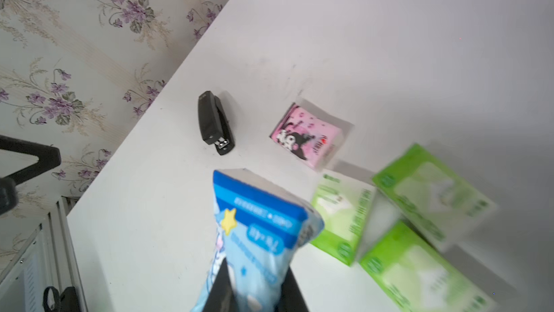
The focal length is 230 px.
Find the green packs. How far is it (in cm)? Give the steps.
Pixel: (428, 192)
Edges: (408, 219), (455, 173)
Apparent size = √((455 - 408)² + (219 - 173)²) = 66 px
True size ≈ 5.2 cm
Depth = focal length × true size / apparent size = 230 × 5.2 / 66 = 18.1 cm
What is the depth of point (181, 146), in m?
0.40
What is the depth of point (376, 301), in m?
0.20
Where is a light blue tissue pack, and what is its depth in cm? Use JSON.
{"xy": [257, 220], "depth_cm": 7.7}
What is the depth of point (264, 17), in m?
0.43
